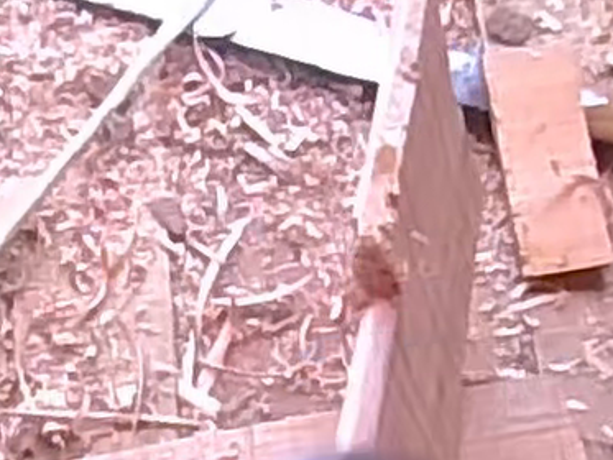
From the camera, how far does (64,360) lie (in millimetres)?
608

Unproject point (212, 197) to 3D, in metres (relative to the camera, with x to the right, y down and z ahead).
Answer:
(-0.051, -0.017, 0.639)

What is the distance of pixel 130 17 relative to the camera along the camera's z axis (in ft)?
2.202

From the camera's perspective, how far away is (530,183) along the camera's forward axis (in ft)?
2.045

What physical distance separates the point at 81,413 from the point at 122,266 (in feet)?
0.265

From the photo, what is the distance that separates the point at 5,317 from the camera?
2.008ft

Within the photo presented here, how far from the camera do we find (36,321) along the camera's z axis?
61.3 cm

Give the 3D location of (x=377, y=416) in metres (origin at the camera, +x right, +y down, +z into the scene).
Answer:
(0.018, 0.049, 0.318)

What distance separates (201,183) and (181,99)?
0.051m

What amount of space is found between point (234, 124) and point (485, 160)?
0.138 meters

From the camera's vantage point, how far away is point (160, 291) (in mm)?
621

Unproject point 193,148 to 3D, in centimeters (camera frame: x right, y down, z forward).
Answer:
(-6.3, -4.5, 64.8)

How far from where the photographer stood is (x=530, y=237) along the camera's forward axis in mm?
622

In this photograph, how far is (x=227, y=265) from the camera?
24.66 inches

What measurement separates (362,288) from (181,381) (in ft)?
0.954

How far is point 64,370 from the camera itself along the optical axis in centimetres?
60.6
